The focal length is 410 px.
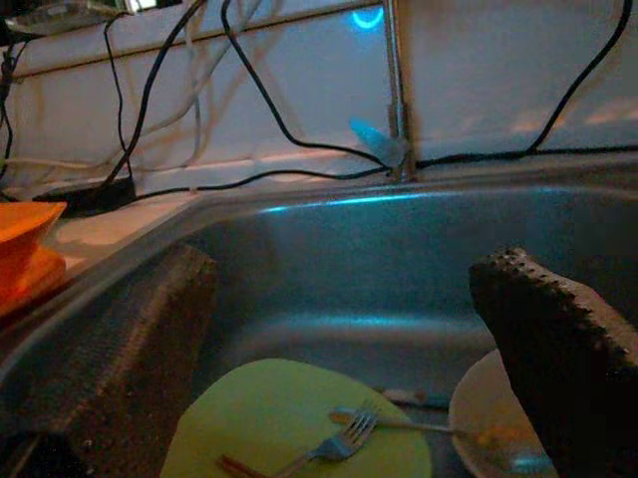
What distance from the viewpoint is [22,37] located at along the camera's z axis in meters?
0.540

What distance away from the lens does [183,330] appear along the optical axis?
80 mm

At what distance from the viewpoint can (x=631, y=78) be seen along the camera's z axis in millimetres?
426

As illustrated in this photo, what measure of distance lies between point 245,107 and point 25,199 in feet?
1.356

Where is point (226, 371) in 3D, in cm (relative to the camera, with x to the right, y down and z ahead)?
(-10.1, 15.3, 43.6)

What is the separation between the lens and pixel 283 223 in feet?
1.517

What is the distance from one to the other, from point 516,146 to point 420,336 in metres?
0.250

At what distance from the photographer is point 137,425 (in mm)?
62

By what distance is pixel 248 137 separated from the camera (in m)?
0.547

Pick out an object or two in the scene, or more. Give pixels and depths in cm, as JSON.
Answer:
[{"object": "green plate", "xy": [299, 424], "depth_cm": 36.1}]

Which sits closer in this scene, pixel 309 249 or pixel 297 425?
pixel 297 425

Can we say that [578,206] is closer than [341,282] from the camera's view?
Yes

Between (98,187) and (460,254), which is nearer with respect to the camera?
(460,254)

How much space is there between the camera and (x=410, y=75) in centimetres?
47.0

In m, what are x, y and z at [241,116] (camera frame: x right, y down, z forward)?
(-0.103, -0.157, 0.534)

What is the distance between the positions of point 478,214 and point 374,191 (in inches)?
4.40

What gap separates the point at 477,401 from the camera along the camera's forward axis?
12.97 inches

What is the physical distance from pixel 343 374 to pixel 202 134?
1.218 feet
